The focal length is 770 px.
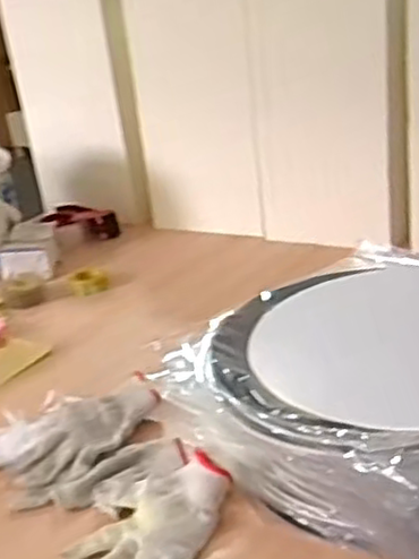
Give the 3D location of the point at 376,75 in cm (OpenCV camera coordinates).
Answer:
(27.6, -33.6, 126.7)

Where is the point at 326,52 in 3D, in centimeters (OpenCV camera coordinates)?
(19.9, -38.1, 130.6)

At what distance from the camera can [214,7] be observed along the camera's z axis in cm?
139.4

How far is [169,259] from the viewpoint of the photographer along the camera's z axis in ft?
4.659

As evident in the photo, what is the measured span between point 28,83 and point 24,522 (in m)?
1.087

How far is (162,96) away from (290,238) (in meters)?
0.365

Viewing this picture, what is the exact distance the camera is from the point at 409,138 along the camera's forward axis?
50.28 inches

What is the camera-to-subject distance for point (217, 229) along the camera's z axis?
152.3 centimetres

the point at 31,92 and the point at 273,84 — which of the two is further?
the point at 31,92

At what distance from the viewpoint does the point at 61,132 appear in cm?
164.7

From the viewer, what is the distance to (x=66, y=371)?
1.035 m

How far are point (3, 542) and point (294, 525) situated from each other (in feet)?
0.944

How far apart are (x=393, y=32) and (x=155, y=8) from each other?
464mm

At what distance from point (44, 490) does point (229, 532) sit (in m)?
0.207

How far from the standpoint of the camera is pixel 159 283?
51.22 inches

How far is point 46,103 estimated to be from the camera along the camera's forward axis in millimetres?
1639

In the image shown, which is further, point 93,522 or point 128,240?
point 128,240

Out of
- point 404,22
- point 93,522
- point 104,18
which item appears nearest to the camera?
point 93,522

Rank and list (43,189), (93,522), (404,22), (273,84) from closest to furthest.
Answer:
1. (93,522)
2. (404,22)
3. (273,84)
4. (43,189)

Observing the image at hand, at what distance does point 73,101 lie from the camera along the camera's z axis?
161.3 cm

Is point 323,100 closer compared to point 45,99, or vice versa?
point 323,100

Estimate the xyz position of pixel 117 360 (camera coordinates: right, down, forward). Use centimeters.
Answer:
(-12.2, 10.9, 103.8)

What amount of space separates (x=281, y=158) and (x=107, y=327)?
0.483 m
